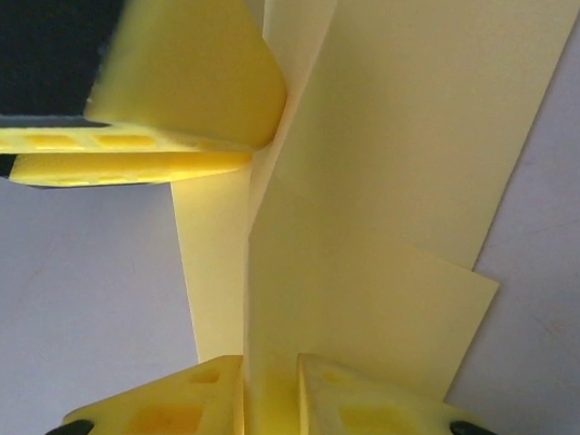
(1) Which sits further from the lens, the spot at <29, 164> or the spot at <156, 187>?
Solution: the spot at <156, 187>
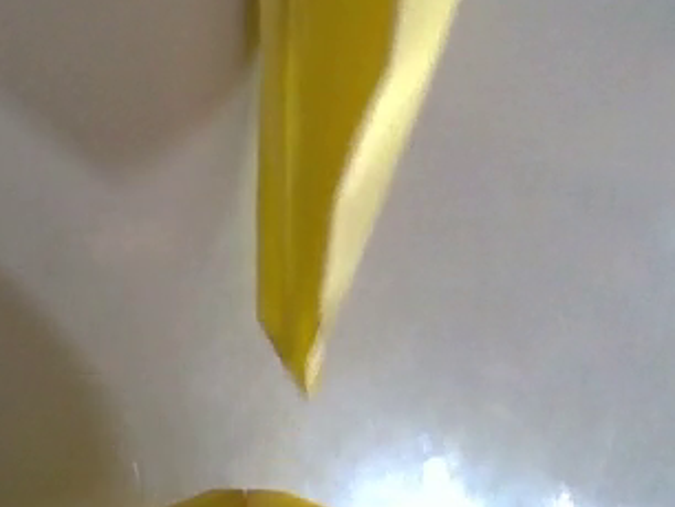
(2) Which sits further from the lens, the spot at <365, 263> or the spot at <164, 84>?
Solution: the spot at <365, 263>
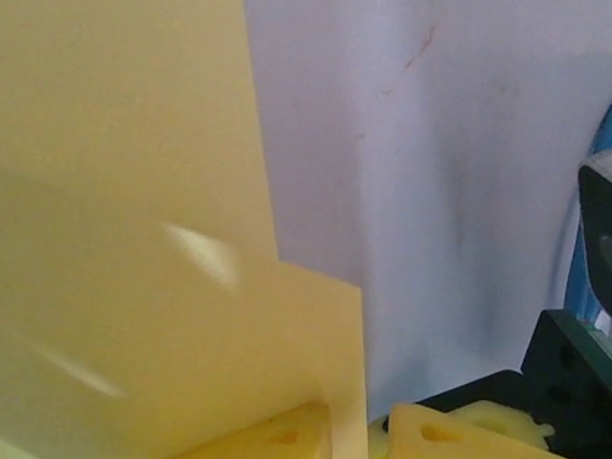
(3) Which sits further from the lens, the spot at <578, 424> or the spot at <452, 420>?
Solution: the spot at <578, 424>
